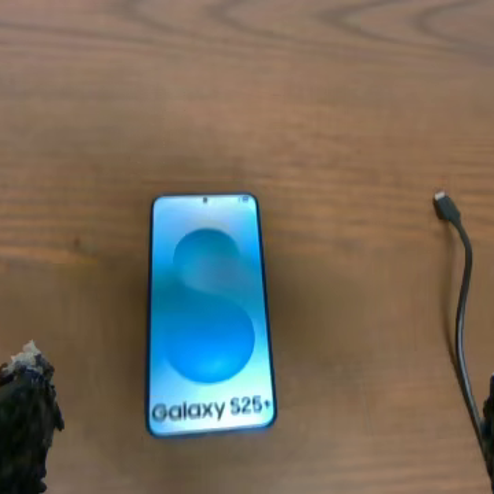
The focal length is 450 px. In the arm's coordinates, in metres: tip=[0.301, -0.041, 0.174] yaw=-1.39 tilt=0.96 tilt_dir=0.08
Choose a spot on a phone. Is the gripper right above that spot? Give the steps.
Phone: pixel (210, 395)
Spot straight below the gripper: (229, 457)
Error right in the picture ≈ -0.013 m
Error up in the picture ≈ 0.032 m
Picture right, in the arm's axes = (cos(yaw), sin(yaw)) = (cos(-1.39), sin(-1.39)) = (0.180, -0.984)
Picture up, in the arm's axes = (-sin(yaw), cos(yaw)) = (0.984, 0.180)
Move = error right × picture right + error up × picture up = -0.013 × (0.180, -0.984) + 0.032 × (0.984, 0.180) = (0.029, 0.019) m
Goal = tip + move = (0.301, -0.041) + (0.029, 0.019) = (0.330, -0.022) m
Distance to move = √(0.029² + 0.019²) = 0.035 m
Lined up (within 0.02 m)? 0.035 ≥ 0.02, so no
